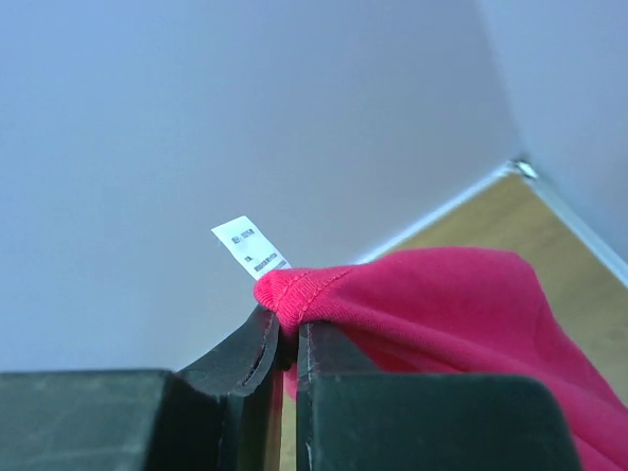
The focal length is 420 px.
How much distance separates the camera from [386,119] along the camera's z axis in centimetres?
56.8

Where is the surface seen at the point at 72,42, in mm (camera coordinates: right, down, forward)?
(-236, -189, 406)

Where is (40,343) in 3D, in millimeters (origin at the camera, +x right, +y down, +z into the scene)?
(-486, 191, 731)

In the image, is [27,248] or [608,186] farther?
[27,248]

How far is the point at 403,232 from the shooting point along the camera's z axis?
0.754 m

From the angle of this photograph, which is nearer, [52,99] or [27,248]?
[52,99]

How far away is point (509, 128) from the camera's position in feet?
2.086

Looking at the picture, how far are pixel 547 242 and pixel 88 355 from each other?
82.8cm

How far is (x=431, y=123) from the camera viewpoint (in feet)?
1.940

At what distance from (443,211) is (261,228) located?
32.0 centimetres

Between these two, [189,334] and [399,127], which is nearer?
[399,127]

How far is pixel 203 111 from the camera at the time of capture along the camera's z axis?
1.622ft

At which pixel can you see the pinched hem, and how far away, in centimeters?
(297, 296), 11.5 centimeters

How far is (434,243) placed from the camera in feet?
2.367

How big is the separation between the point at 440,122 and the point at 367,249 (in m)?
0.266

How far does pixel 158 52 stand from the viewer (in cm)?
43.4

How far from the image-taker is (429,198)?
2.323ft

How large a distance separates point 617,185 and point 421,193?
274 mm
